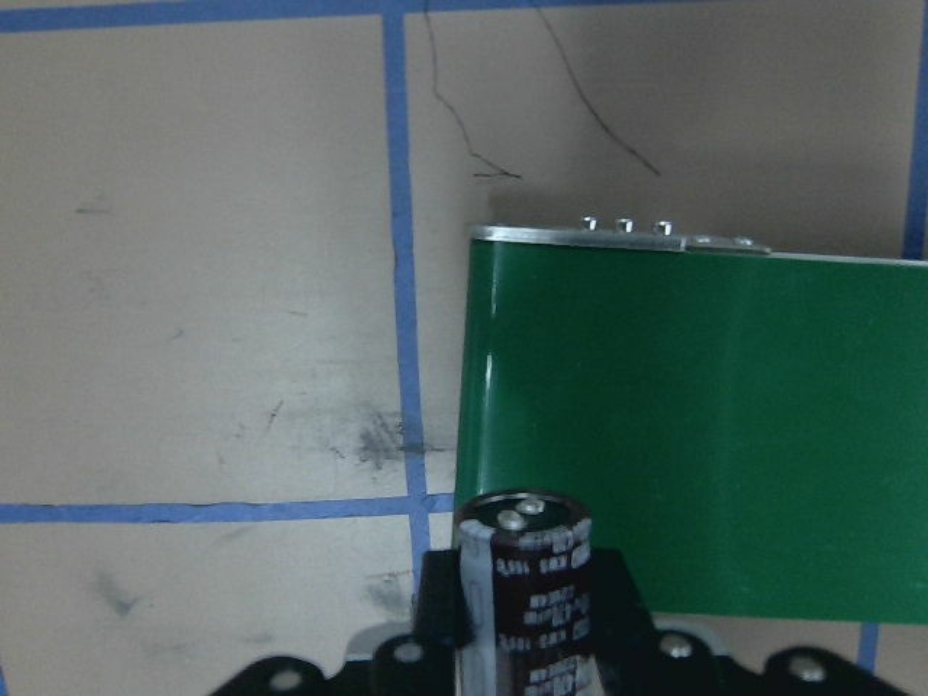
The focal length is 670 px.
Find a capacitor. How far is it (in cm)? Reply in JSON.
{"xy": [524, 540], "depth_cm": 13.4}
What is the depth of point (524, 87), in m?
0.307
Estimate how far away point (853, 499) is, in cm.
27.0
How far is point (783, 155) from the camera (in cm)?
31.2
